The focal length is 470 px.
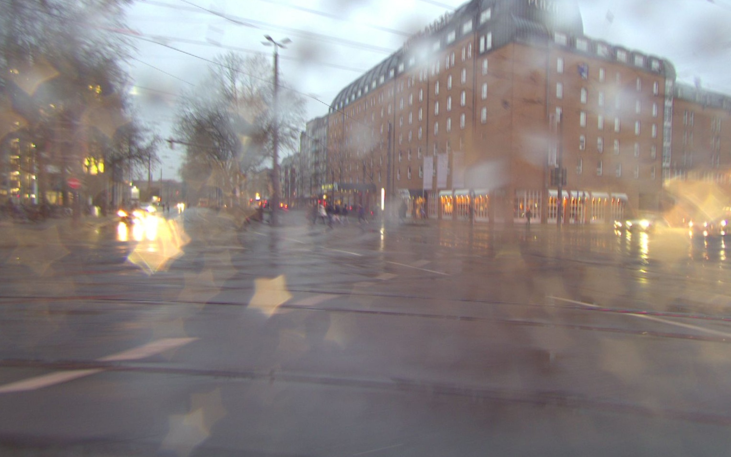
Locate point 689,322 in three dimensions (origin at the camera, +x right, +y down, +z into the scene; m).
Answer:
(4.57, 1.26, 6.63)

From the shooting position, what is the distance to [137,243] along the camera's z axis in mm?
17315

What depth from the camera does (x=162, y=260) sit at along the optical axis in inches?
495

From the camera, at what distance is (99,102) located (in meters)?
30.3

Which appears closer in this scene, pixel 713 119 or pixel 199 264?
pixel 199 264

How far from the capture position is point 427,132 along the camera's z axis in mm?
67878

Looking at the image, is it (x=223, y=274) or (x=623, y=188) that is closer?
(x=223, y=274)

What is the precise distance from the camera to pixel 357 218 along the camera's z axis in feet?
147

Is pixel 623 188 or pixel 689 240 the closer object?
pixel 689 240

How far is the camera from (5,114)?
99.2 feet

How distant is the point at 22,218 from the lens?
3332cm

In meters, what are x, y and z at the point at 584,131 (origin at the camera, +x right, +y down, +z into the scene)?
(27.04, -11.43, 57.53)

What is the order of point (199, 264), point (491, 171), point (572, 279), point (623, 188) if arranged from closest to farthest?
point (572, 279), point (199, 264), point (491, 171), point (623, 188)

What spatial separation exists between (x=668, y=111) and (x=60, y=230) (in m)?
73.6

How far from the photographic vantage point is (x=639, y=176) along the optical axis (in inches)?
2494

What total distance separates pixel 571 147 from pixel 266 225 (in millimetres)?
40029

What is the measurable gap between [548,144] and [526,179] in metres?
4.77

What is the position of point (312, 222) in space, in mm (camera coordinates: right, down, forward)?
(-4300, -477, 38479)

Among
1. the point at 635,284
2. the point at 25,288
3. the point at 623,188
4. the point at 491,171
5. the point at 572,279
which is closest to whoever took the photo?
the point at 25,288

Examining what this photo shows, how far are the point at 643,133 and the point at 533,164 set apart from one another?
21828 mm

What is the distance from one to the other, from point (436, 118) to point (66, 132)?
4649 cm

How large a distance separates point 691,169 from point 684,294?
7623cm

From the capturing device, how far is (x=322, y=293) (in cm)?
832
